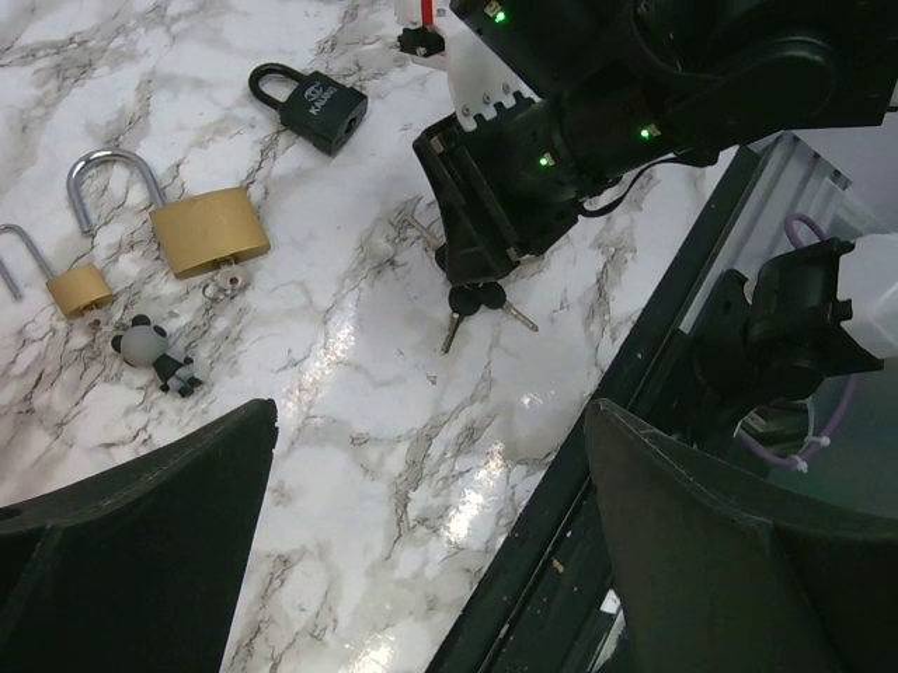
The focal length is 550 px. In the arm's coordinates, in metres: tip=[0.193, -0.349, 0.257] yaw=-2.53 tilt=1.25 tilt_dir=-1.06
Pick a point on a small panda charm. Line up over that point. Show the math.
Small panda charm: at (142, 344)
Going straight down, the gripper lands at: (346, 494)
Offset right in the picture ≈ -0.133 m
Offset up in the picture ≈ 0.084 m
Picture right, in the arm's axes = (cos(yaw), sin(yaw)) = (cos(-2.53), sin(-2.53)) = (-0.819, -0.574)
Picture up, in the arm's axes = (-sin(yaw), cos(yaw)) = (0.574, -0.819)
Move = offset right · picture right + offset up · picture up = -0.133 · (-0.819, -0.574) + 0.084 · (0.574, -0.819) = (0.157, 0.008) m
Goal = tip + move = (0.193, -0.349) + (0.157, 0.008) = (0.350, -0.341) m
Length of the move = √(0.157² + 0.008²) = 0.157 m
Lined up to begin with (within 0.02 m)? 0.157 ≥ 0.02, so no
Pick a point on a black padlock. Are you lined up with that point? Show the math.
Black padlock: at (323, 111)
Going straight down, the gripper lands at: (346, 494)
Offset right in the picture ≈ -0.038 m
Offset up in the picture ≈ 0.280 m
Picture right, in the arm's axes = (cos(yaw), sin(yaw)) = (cos(-2.53), sin(-2.53)) = (-0.819, -0.574)
Picture up, in the arm's axes = (-sin(yaw), cos(yaw)) = (0.574, -0.819)
Move = offset right · picture right + offset up · picture up = -0.038 · (-0.819, -0.574) + 0.280 · (0.574, -0.819) = (0.192, -0.208) m
Goal = tip + move = (0.193, -0.349) + (0.192, -0.208) = (0.385, -0.557) m
Length of the move = √(0.192² + (-0.208)²) = 0.283 m
Lined up (within 0.02 m)? 0.283 ≥ 0.02, so no
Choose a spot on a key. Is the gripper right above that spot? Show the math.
Key: at (491, 293)
Going straight down, the gripper lands at: (346, 494)
Offset right in the picture ≈ 0.101 m
Offset up in the picture ≈ 0.153 m
Picture right, in the arm's axes = (cos(yaw), sin(yaw)) = (cos(-2.53), sin(-2.53)) = (-0.819, -0.574)
Picture up, in the arm's axes = (-sin(yaw), cos(yaw)) = (0.574, -0.819)
Move = offset right · picture right + offset up · picture up = 0.101 · (-0.819, -0.574) + 0.153 · (0.574, -0.819) = (0.005, -0.183) m
Goal = tip + move = (0.193, -0.349) + (0.005, -0.183) = (0.198, -0.532) m
Length of the move = √(0.005² + (-0.183)²) = 0.183 m
Lined up (within 0.02 m)? 0.183 ≥ 0.02, so no
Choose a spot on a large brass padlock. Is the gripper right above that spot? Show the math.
Large brass padlock: at (206, 232)
Going straight down, the gripper lands at: (346, 494)
Offset right in the picture ≈ -0.107 m
Offset up in the picture ≈ 0.169 m
Picture right, in the arm's axes = (cos(yaw), sin(yaw)) = (cos(-2.53), sin(-2.53)) = (-0.819, -0.574)
Picture up, in the arm's axes = (-sin(yaw), cos(yaw)) = (0.574, -0.819)
Move = offset right · picture right + offset up · picture up = -0.107 · (-0.819, -0.574) + 0.169 · (0.574, -0.819) = (0.185, -0.077) m
Goal = tip + move = (0.193, -0.349) + (0.185, -0.077) = (0.378, -0.426) m
Length of the move = √(0.185² + (-0.077)²) = 0.200 m
Lined up (within 0.02 m)? 0.200 ≥ 0.02, so no
